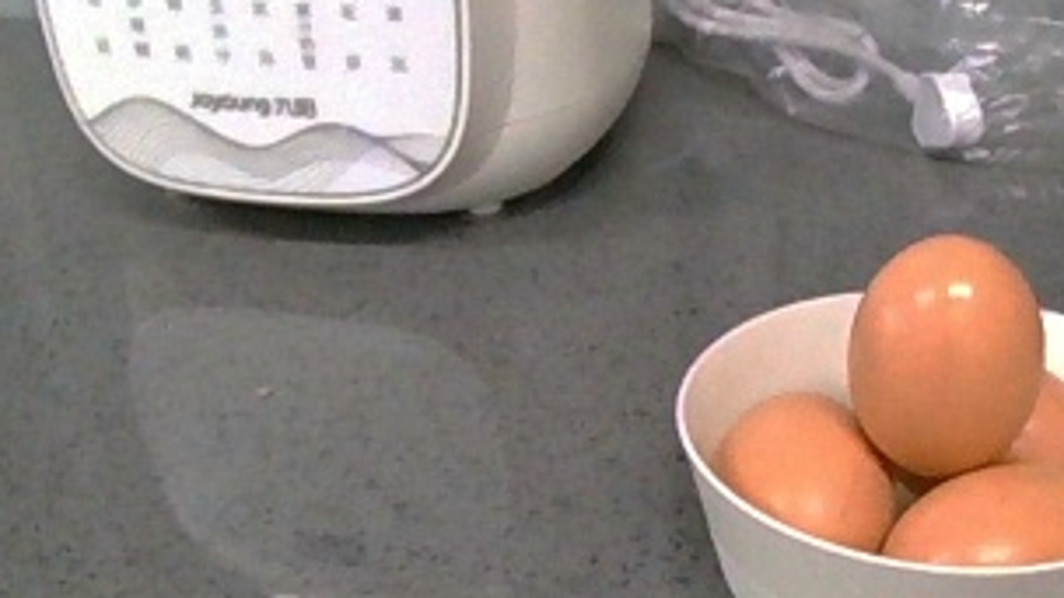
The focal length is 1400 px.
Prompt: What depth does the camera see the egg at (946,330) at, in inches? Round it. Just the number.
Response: 12

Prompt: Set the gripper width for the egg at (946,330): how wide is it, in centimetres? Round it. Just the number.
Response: 4

